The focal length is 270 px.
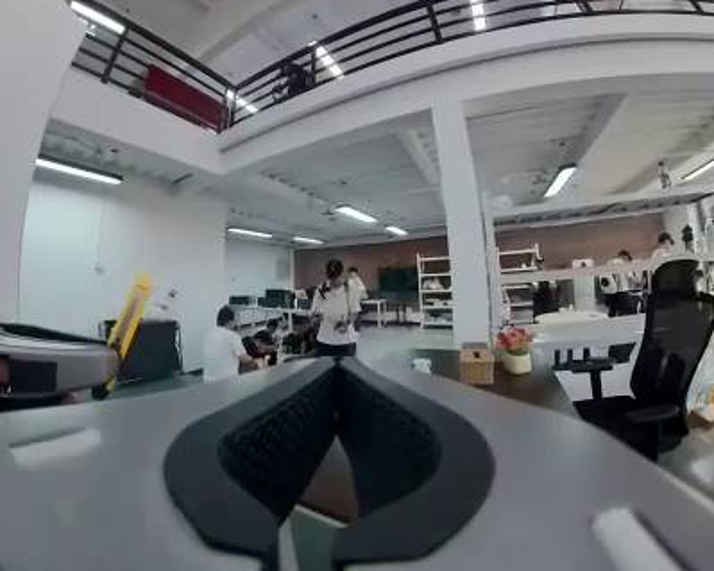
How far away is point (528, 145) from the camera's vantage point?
2.48 metres

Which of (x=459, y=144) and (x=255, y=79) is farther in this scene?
(x=255, y=79)

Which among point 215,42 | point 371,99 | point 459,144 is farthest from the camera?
point 215,42

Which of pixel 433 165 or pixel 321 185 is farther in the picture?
pixel 321 185

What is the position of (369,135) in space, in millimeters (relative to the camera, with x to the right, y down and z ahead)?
(107, -1156, 1880)

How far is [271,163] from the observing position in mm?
2300

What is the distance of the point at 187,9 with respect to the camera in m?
2.55

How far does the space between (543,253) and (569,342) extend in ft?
14.98

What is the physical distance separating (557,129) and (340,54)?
7.835ft

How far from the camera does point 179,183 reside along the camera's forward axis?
10.004 ft

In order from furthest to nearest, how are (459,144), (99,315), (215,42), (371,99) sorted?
(215,42)
(99,315)
(371,99)
(459,144)

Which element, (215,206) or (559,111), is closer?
(559,111)

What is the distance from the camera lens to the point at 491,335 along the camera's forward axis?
1.52 meters

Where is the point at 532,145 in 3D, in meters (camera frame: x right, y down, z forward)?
(2.001, -1.487, 2.483)

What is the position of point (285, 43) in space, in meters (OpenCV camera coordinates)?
(-1.395, -4.709, 3.921)

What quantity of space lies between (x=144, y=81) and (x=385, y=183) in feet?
10.76

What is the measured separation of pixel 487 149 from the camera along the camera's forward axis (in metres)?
2.62

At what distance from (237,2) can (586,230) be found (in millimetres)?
7578

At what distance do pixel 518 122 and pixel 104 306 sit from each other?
484.8cm

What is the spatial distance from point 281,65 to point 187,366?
13.351 feet

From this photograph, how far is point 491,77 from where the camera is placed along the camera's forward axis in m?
1.33

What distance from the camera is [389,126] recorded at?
5.773 feet

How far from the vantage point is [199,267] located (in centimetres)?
356.7
